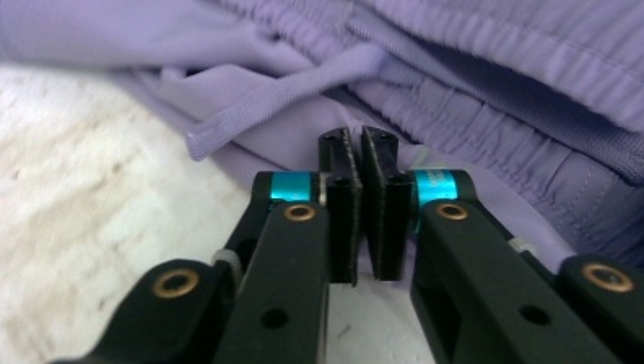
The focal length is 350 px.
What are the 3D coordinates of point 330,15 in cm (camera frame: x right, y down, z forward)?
(0.3, -4.8, 10.2)

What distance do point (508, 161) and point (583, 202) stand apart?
0.067 ft

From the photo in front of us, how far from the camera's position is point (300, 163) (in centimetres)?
10.1

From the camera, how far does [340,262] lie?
3.21 inches

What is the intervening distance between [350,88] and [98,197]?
0.084 meters

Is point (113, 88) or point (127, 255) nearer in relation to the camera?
point (127, 255)

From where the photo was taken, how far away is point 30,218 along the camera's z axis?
106 millimetres

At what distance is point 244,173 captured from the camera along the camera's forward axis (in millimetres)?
105

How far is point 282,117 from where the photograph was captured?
100 mm

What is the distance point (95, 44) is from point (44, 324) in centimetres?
8.4

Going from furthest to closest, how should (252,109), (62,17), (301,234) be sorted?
1. (62,17)
2. (252,109)
3. (301,234)

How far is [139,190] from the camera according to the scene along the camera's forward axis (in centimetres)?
11.0

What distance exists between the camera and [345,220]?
7.8 cm

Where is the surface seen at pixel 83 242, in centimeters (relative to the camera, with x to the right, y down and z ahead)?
(-6.9, 1.8, 10.3)

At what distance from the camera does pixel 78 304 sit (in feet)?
0.315

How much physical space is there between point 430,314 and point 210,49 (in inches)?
3.73

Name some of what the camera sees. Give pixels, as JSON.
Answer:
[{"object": "flat fabric", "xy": [470, 49]}]

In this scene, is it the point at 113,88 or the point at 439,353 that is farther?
the point at 113,88
